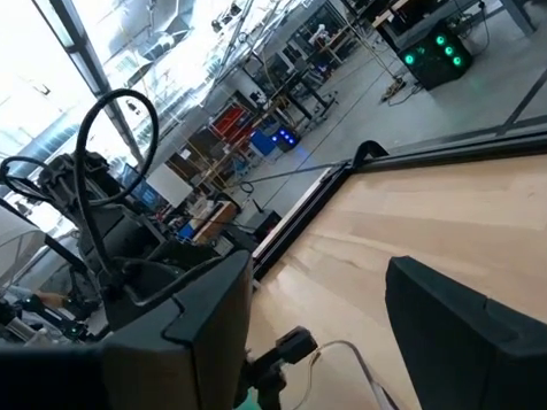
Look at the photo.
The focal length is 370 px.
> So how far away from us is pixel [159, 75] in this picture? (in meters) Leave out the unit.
4.71
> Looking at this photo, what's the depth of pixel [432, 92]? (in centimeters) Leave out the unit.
348
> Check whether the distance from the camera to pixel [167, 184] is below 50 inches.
no
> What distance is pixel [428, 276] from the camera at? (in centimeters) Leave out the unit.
8
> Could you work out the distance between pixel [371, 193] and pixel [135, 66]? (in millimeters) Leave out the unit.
4695
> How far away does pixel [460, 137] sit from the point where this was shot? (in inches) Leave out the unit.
95
